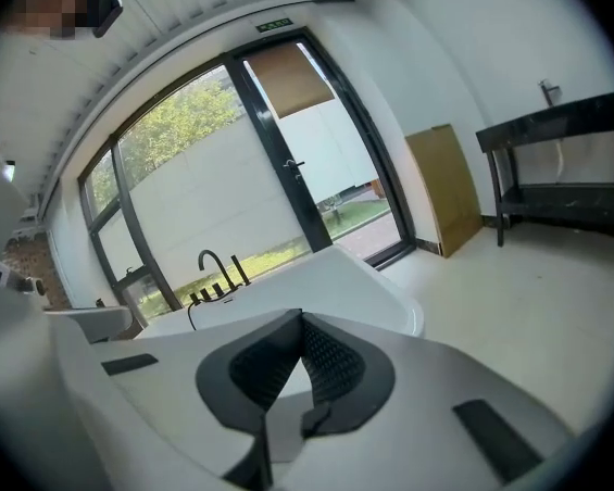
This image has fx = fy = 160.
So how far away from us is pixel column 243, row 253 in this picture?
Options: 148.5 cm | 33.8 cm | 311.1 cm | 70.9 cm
148.5 cm
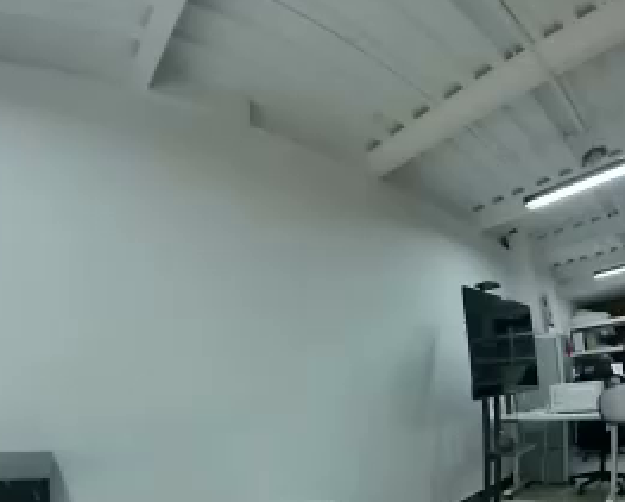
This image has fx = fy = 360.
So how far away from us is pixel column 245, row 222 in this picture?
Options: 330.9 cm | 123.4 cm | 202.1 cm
202.1 cm
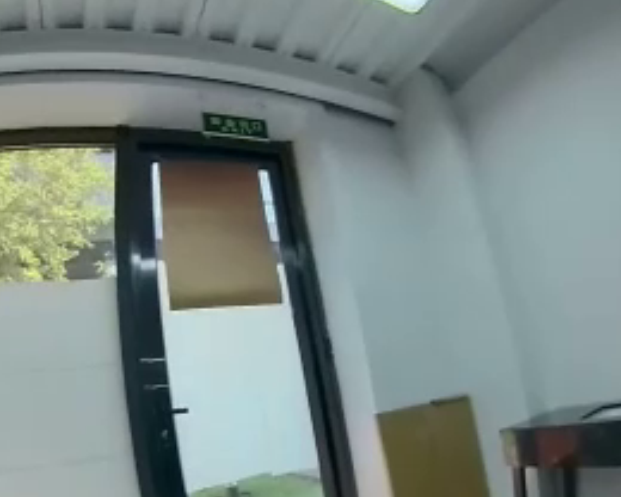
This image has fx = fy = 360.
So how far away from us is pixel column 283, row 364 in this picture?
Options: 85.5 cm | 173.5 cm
173.5 cm
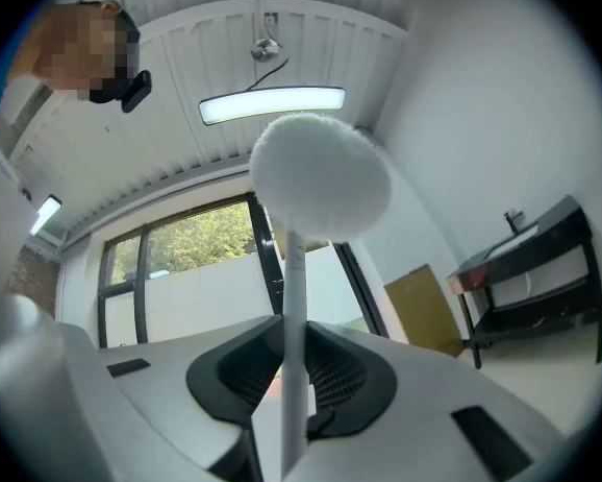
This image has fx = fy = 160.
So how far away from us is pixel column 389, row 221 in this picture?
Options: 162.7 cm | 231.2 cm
162.7 cm
